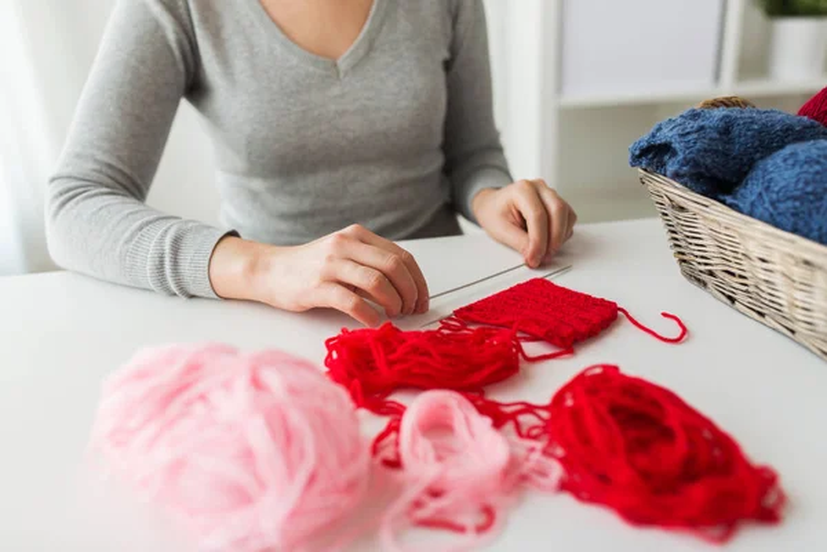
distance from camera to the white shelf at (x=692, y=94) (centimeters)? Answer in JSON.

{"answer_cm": 138.7}

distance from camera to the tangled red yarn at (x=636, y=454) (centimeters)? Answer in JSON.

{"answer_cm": 55.0}

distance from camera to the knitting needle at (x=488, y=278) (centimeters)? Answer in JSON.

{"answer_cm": 79.0}

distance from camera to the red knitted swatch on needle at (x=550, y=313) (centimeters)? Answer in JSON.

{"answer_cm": 70.6}

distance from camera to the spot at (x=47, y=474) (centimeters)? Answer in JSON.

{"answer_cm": 58.4}

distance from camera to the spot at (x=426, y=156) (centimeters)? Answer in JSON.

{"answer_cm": 102.4}

